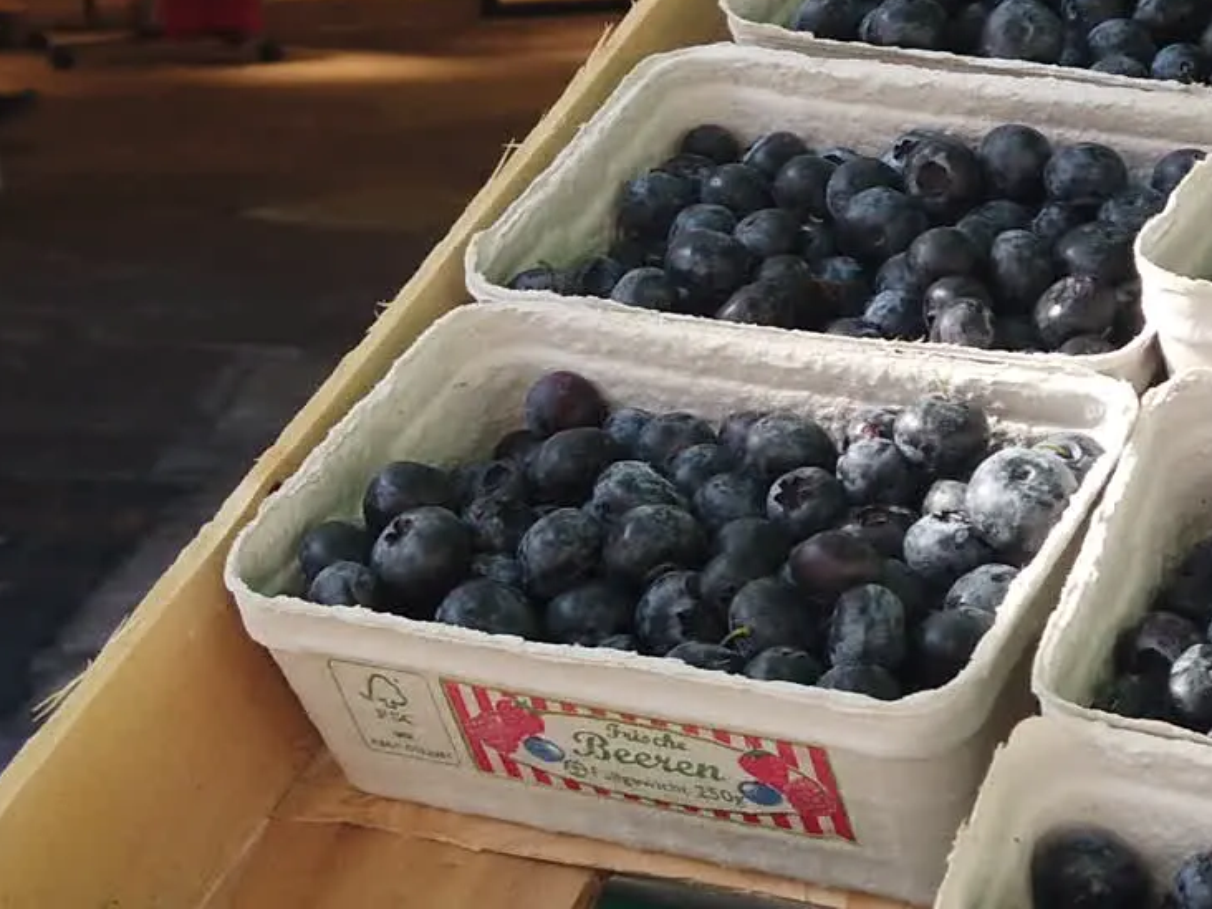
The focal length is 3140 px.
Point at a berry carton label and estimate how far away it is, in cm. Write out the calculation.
Pixel: (653, 760)
Opposite edges: (452, 714), (848, 812)
Apparent size = √((848 − 452)² + (812 − 714)²) = 408 px
Physical size ≈ 6.3 cm
Distance = focal length × physical size ÷ apparent size = 3140 × 6.3 ÷ 408 = 48.5 cm
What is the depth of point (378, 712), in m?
0.502
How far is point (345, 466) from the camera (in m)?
0.535
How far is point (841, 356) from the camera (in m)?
0.546
